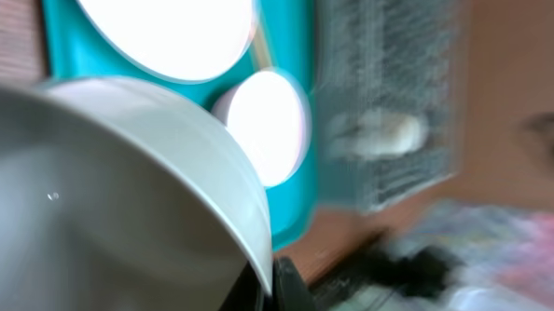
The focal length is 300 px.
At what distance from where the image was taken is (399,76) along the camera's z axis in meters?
0.60

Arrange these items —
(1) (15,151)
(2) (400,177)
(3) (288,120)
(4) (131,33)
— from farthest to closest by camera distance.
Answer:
(2) (400,177) > (3) (288,120) > (4) (131,33) > (1) (15,151)

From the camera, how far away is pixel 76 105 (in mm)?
59

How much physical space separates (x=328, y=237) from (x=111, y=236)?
0.42 m

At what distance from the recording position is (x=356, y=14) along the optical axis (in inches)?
15.74

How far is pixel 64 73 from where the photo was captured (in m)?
0.22

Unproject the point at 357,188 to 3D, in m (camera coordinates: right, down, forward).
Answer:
(0.107, 0.044, 0.403)

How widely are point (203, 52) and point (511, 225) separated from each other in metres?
1.01

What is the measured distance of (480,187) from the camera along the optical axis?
923mm

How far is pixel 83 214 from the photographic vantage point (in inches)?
4.94

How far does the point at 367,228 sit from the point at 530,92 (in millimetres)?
621

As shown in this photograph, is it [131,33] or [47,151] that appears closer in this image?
[47,151]

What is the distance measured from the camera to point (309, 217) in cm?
43.8

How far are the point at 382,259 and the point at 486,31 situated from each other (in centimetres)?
74.2

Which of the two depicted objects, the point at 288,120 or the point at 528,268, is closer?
the point at 288,120

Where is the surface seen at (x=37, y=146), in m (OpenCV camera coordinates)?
(-0.089, -0.003, 0.110)

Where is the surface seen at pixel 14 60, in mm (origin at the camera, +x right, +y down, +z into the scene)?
(-174, -63, 196)

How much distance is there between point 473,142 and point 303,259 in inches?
29.36

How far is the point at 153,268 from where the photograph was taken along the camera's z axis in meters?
0.13

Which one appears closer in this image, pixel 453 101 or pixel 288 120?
pixel 288 120

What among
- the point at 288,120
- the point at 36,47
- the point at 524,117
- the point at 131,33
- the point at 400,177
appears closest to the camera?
the point at 36,47

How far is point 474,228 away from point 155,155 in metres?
1.12

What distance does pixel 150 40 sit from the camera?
10.33 inches
